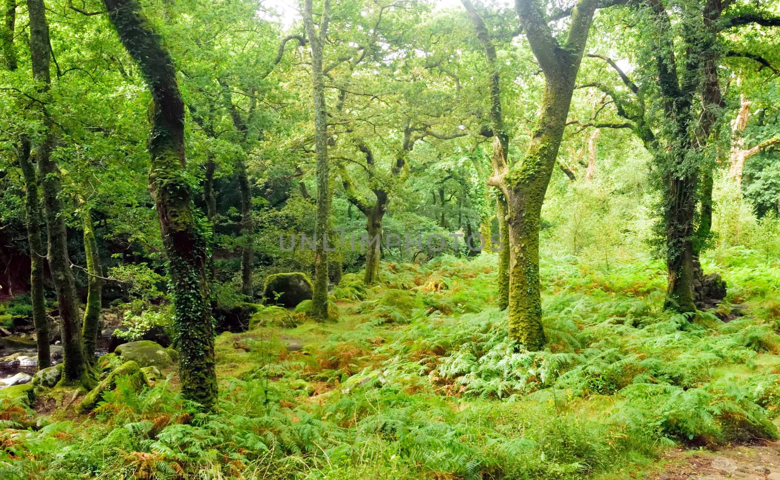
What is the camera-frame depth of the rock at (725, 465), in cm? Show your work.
Edges: (713, 460), (736, 469)
Physical size parallel to the image plane: about 23.6 cm
Size in pixels = sqrt((736 - 713)^2 + (469 - 460)^2) = 25 px
Focal length: about 470 px
Depth = focal length * physical size / size in pixels = 470 * 23.6 / 25 = 443.7 cm
